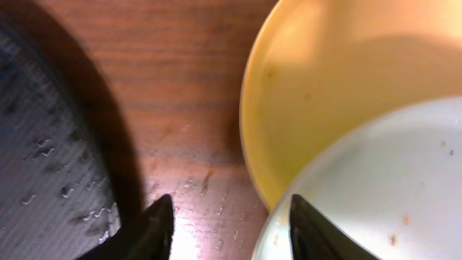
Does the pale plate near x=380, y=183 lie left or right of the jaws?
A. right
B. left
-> A. right
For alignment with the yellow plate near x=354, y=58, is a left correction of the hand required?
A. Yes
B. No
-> B. No
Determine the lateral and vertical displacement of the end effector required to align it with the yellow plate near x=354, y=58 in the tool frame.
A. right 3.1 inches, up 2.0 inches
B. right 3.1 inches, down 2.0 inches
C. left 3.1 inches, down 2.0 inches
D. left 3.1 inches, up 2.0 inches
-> A. right 3.1 inches, up 2.0 inches
